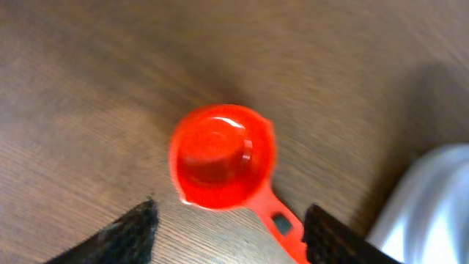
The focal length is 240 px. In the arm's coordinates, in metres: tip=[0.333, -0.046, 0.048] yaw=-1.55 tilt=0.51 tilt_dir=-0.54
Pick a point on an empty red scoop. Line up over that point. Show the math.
Empty red scoop: pixel (223, 157)
Going straight down, the gripper lands at: (209, 185)
Gap right in the image ~ 0.010 m
Gap up in the image ~ 0.017 m
Image right, in the arm's axes = (cos(yaw), sin(yaw)) = (cos(-1.55), sin(-1.55)) = (0.021, -1.000)
Image up, in the arm's axes = (-sin(yaw), cos(yaw)) = (1.000, 0.021)
Move = gap right * image right + gap up * image up = 0.010 * (0.021, -1.000) + 0.017 * (1.000, 0.021) = (0.017, -0.010) m
Goal = tip + move = (0.333, -0.046) + (0.017, -0.010) = (0.350, -0.056) m
Length of the move = sqrt(0.017**2 + (-0.010)**2) = 0.01972 m
Already lined up (within 0.02 m)? 0.01972 < 0.02, so yes
